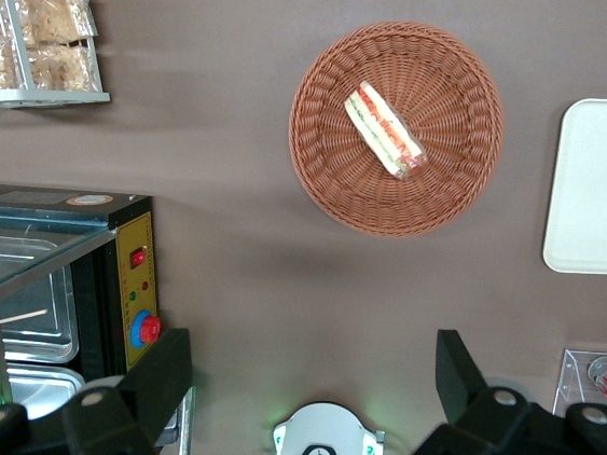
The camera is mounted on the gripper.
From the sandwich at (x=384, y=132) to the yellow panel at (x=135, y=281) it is 44.1 centimeters.
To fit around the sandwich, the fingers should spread 5.2 centimeters.
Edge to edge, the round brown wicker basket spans 29.1 centimeters.
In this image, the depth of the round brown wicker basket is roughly 61.8 centimeters.
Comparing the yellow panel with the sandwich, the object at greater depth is the yellow panel.
